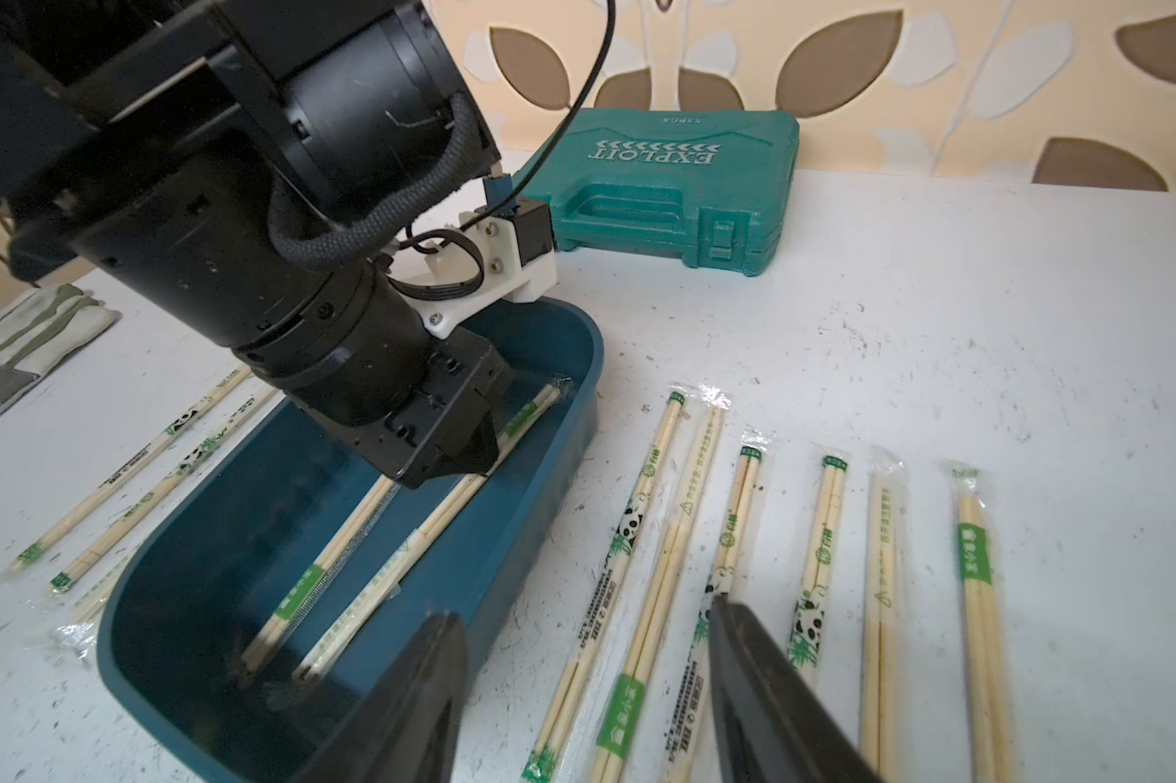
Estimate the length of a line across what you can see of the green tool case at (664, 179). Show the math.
True span ≈ 21.8 cm
Opposite edges: (545, 164), (787, 196)
Apparent span = √((787 - 545)² + (196 - 164)²) = 244 px
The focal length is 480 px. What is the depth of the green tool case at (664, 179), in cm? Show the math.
Depth = focal length · true span / apparent span = 480 · 21.8 / 244 = 42.9 cm
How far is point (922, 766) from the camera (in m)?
0.19
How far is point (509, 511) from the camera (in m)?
0.28
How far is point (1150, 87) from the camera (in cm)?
37.9
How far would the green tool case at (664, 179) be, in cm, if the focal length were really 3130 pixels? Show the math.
Depth = focal length · true span / apparent span = 3130 · 21.8 / 244 = 279.6 cm
